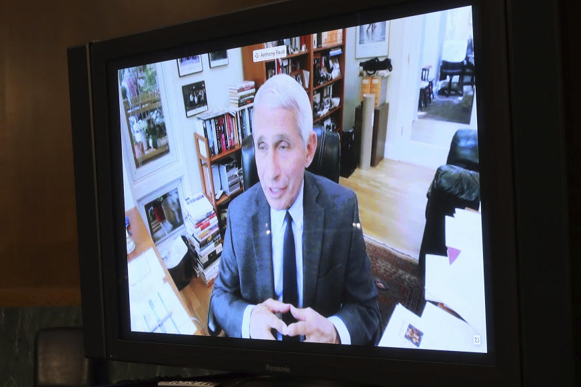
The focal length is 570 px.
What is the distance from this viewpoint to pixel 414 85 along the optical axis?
1538 millimetres

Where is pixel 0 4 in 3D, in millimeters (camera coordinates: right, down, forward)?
(-1487, -970, 2933)

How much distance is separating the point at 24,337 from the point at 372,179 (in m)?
2.20

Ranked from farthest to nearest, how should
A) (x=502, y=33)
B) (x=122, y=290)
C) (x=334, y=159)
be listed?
(x=122, y=290) → (x=334, y=159) → (x=502, y=33)

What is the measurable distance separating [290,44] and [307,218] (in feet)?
1.72

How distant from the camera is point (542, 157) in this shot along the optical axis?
4.47 ft

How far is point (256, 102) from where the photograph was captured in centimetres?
177

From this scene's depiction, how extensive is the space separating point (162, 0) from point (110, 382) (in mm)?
1837

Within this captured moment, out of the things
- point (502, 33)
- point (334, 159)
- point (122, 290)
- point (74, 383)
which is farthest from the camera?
point (74, 383)

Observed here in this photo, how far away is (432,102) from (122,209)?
1.13m

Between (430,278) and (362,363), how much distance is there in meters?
0.31

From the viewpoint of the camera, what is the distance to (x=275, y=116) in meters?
1.74

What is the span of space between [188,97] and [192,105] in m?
0.03

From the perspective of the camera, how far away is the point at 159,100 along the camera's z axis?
1933mm

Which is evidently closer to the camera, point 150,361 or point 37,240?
point 150,361

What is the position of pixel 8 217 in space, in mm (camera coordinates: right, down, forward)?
(-1456, 124, 2964)

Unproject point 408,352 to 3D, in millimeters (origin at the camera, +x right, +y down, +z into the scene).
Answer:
(317, 427, 1541)

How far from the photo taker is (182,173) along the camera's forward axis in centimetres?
190

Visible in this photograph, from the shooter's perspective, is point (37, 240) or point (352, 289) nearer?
point (352, 289)

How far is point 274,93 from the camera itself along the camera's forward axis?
174 cm

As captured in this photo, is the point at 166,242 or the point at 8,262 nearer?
the point at 166,242

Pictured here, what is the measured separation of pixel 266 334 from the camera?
1762 millimetres

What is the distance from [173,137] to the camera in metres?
1.91
